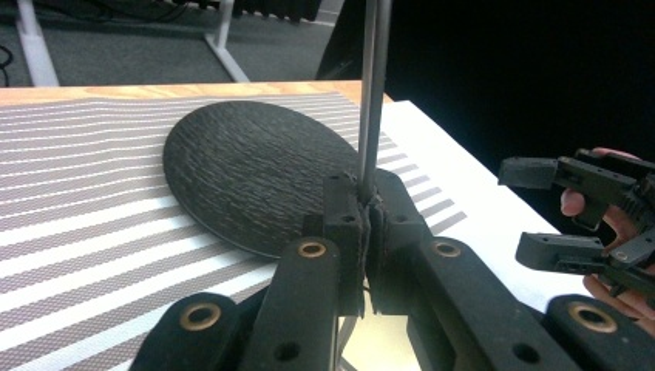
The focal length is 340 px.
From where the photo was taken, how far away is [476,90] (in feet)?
3.421

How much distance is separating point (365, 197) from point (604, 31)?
1.053 m

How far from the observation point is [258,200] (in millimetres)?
304

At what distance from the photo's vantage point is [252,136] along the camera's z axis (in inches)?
14.03

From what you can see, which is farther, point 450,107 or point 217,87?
point 450,107

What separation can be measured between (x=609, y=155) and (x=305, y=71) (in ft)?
6.152

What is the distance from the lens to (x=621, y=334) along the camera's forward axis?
0.052 meters

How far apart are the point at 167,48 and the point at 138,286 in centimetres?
168.2

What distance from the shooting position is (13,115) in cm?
28.5

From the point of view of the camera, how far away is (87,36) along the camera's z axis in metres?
1.431

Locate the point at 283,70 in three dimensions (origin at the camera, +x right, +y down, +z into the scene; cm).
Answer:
(-24.8, -65.0, 188.1)

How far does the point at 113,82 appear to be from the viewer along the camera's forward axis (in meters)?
1.294

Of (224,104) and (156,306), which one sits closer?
(156,306)

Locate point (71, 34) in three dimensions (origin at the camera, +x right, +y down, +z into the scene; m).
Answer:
(-1.075, -0.636, 1.397)

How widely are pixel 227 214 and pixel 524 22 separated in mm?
1020

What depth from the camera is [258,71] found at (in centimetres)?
176.7

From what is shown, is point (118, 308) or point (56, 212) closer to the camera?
point (118, 308)

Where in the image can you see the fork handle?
(373, 85)
